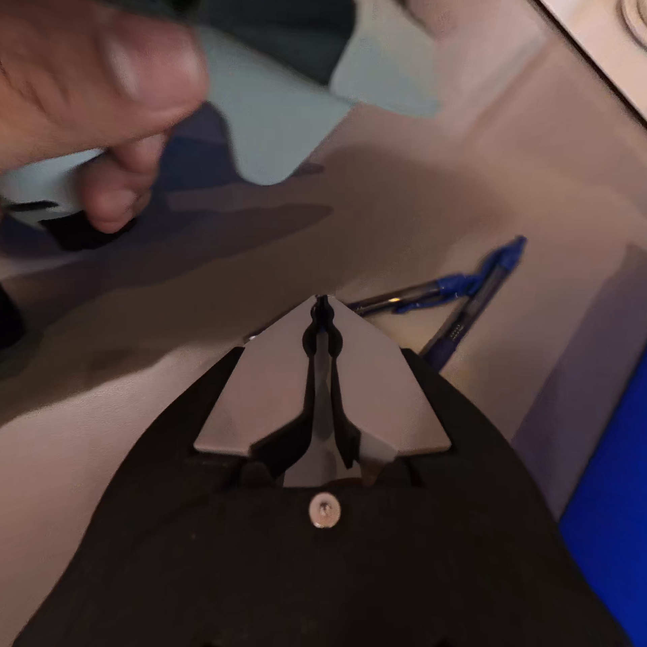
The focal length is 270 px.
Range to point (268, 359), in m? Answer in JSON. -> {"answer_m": 0.090}
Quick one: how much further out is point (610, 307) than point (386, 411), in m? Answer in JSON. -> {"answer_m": 0.105}
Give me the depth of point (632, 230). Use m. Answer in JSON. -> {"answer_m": 0.190}
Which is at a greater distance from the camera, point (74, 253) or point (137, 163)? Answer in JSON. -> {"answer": "point (74, 253)"}
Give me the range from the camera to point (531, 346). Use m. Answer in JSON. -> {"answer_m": 0.169}
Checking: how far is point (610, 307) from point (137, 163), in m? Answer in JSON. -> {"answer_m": 0.269}
